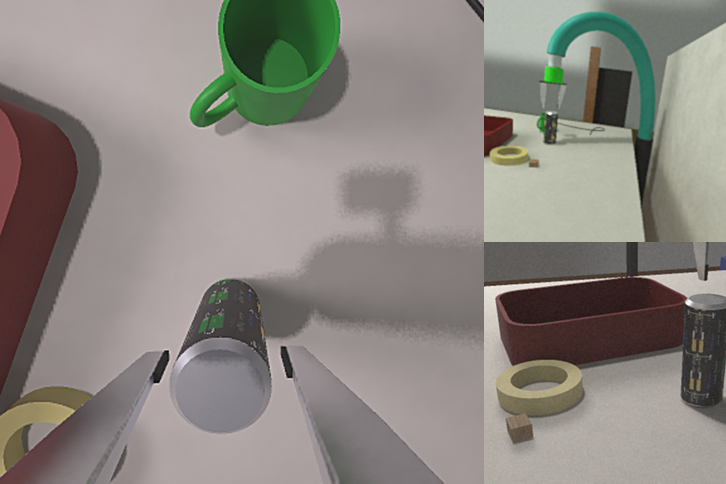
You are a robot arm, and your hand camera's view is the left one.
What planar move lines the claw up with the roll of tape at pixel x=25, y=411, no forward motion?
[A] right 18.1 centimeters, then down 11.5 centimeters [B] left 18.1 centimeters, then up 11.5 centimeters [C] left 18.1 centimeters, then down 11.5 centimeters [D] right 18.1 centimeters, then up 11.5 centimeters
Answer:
[C] left 18.1 centimeters, then down 11.5 centimeters
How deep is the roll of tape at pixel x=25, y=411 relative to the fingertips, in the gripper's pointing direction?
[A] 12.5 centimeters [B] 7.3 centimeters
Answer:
[A] 12.5 centimeters
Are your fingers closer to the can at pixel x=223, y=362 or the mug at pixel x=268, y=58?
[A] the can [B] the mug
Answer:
[A] the can
